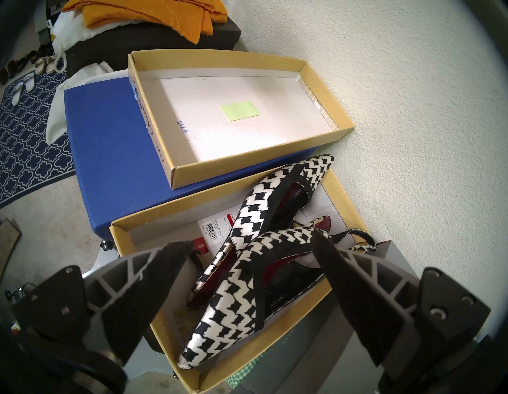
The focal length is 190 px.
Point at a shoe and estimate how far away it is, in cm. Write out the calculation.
Pixel: (274, 201)
Edge pixels: (194, 308), (308, 159)
Apparent size = √((308 − 194)² + (308 − 159)²) = 188 px
Real size ≈ 22.0 cm
Distance from the camera = focal length × real size / apparent size = 190 × 22.0 / 188 = 22.2 cm
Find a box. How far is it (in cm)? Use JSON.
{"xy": [182, 88], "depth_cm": 22.1}
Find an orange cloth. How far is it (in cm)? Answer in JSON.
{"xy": [189, 17], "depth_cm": 25.2}
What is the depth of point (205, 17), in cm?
27.2
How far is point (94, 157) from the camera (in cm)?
15.3
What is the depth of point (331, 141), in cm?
29.1
